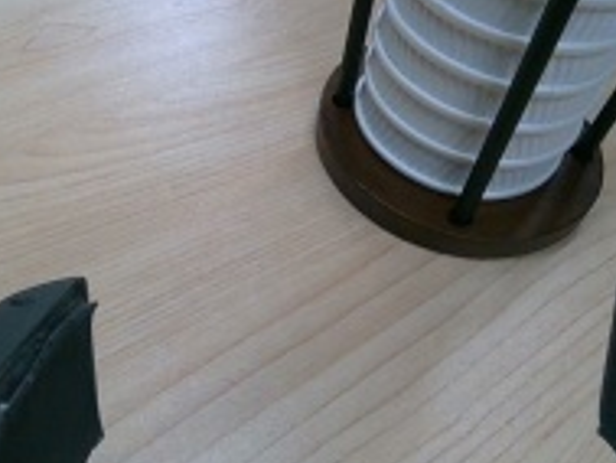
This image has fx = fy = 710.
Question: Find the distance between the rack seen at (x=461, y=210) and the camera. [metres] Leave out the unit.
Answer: 0.232

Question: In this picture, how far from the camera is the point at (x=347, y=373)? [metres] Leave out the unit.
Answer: 0.208

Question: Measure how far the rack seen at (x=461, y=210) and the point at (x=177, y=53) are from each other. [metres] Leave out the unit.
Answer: 0.133

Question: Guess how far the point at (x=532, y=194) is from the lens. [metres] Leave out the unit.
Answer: 0.254

